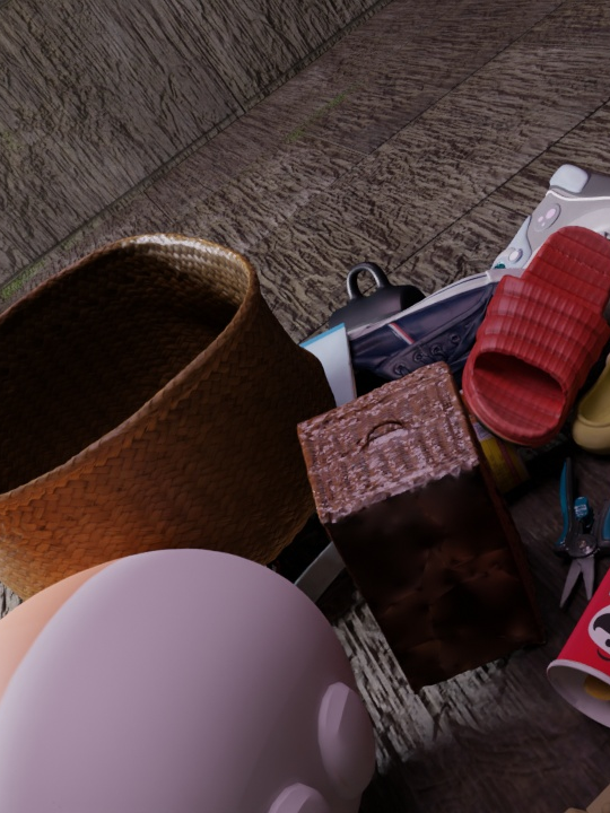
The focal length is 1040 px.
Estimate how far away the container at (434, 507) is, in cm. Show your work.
Endpoints: (365, 395), (476, 668)
True size ≈ 20.5 cm
Size in pixels = √((476 − 365)² + (668 − 395)²) = 295 px
Depth = focal length × true size / size in pixels = 1040 × 20.5 / 295 = 72.3 cm
